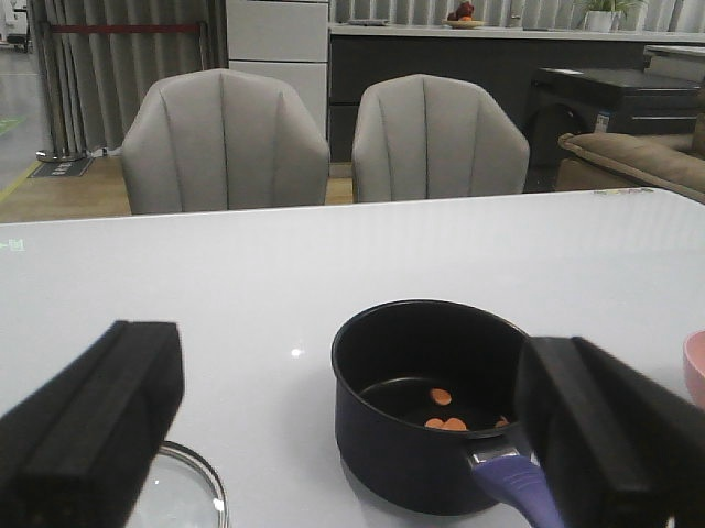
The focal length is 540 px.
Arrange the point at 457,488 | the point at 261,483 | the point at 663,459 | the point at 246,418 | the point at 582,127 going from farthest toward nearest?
1. the point at 582,127
2. the point at 246,418
3. the point at 261,483
4. the point at 457,488
5. the point at 663,459

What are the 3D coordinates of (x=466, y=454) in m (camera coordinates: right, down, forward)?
(0.073, 0.139, 0.350)

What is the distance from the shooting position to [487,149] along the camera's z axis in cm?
142.4

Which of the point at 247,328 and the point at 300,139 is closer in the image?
the point at 247,328

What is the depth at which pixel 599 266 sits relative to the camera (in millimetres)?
779

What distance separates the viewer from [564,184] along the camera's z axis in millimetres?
1891

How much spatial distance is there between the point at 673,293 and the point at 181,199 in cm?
105.4

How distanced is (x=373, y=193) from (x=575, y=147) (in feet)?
2.86

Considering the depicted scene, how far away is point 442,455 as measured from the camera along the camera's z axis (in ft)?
1.17

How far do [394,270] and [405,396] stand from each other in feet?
0.86

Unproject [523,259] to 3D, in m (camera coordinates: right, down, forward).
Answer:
(0.249, 0.029, 0.793)

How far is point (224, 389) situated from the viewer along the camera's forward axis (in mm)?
501

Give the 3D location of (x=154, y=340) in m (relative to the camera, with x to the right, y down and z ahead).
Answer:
(-0.035, 0.018, 0.096)

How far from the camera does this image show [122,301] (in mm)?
642

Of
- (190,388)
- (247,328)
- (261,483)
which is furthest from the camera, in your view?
(247,328)

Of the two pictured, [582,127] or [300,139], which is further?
[582,127]

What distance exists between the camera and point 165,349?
0.314 feet

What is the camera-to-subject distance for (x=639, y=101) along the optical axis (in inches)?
75.43

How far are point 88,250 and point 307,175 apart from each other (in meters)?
0.64

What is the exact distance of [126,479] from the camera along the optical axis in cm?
8.0

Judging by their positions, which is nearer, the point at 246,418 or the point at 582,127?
the point at 246,418

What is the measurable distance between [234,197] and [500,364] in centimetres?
104.8

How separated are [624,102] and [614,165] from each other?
13.56 inches
